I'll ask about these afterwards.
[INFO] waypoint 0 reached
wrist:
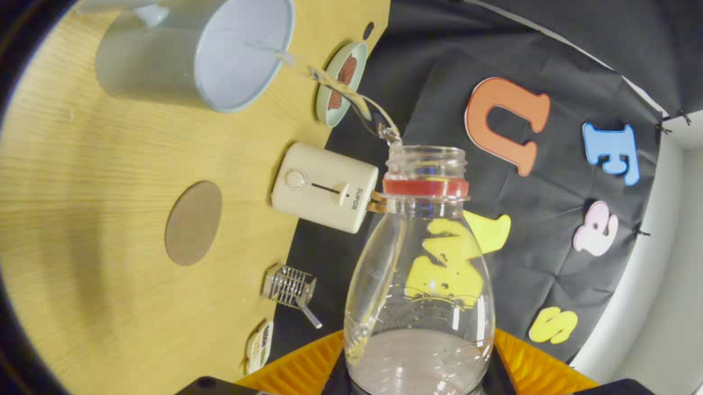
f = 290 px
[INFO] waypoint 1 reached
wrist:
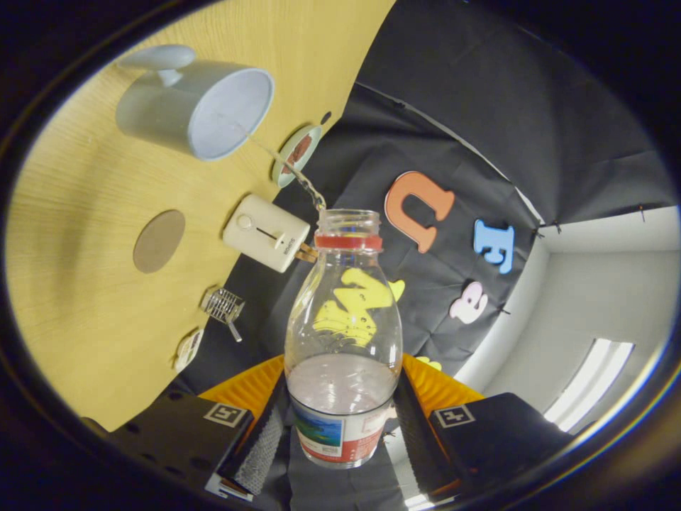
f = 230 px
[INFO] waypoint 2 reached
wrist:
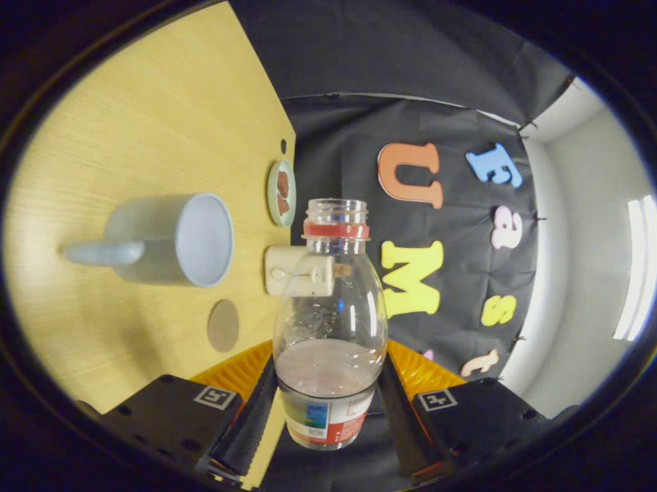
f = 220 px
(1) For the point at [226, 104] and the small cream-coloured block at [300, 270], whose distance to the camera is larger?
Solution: the point at [226, 104]
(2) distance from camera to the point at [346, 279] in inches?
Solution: 3.8 inches
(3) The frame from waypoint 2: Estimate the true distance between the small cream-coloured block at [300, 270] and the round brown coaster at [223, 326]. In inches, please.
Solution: 11.7 inches
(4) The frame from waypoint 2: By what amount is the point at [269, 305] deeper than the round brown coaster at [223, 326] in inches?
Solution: 8.5 inches
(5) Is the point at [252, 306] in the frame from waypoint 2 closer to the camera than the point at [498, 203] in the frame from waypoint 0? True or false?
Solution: true
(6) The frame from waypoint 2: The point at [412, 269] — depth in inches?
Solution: 34.3 inches
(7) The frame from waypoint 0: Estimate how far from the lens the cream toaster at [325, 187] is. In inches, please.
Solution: 18.0 inches
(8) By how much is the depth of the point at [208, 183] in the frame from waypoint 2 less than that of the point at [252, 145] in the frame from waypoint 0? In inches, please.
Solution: 2.7 inches
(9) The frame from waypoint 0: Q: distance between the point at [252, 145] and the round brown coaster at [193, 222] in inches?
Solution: 5.2 inches
